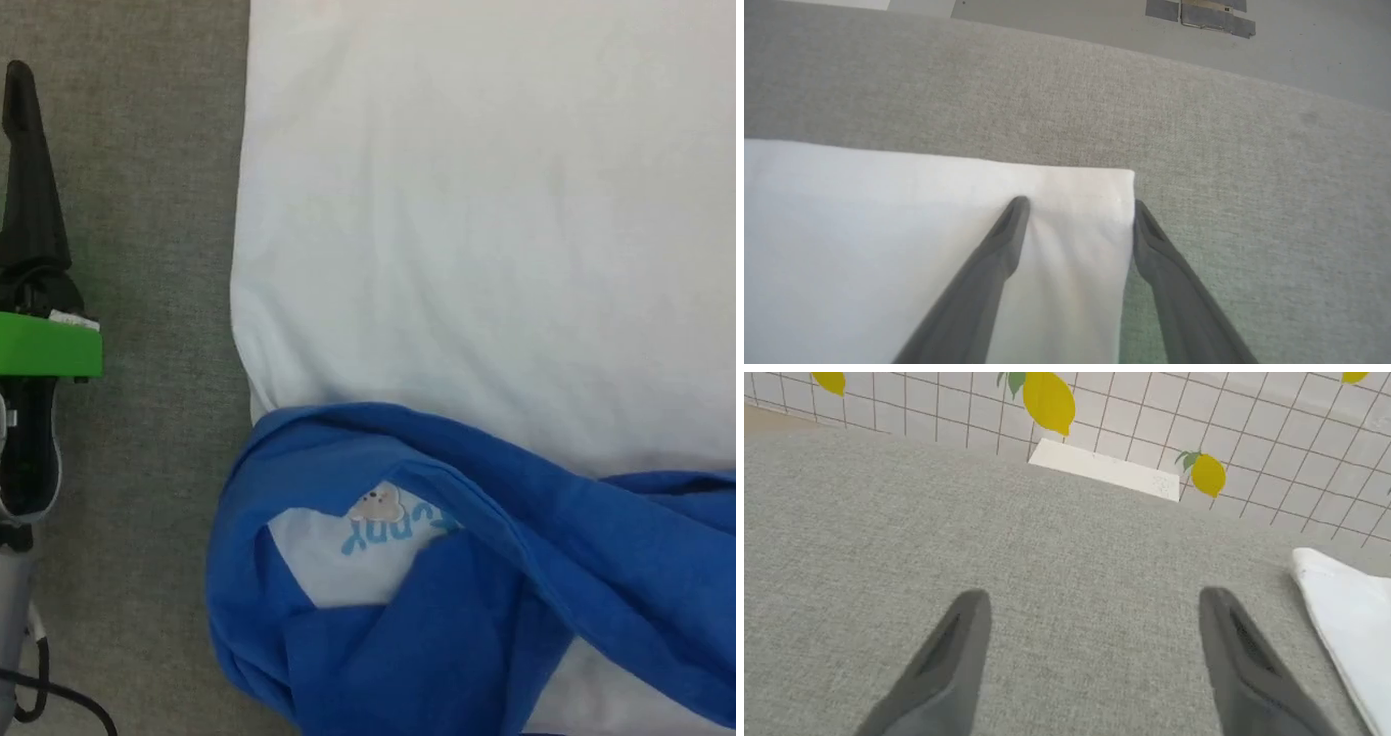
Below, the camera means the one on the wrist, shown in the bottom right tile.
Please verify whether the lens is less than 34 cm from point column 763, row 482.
Yes
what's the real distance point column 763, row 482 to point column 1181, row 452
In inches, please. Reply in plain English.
A string stretched from point column 763, row 482 to point column 1181, row 452 would measure 25 in.
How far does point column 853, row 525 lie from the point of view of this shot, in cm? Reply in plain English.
Seen from the camera, point column 853, row 525 lies at a depth of 23 cm.
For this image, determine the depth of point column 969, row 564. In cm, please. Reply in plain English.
The distance between the lens and point column 969, row 564 is 22 cm.
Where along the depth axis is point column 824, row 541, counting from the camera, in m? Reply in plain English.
The distance between the lens and point column 824, row 541 is 0.22 m.
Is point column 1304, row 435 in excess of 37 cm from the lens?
Yes
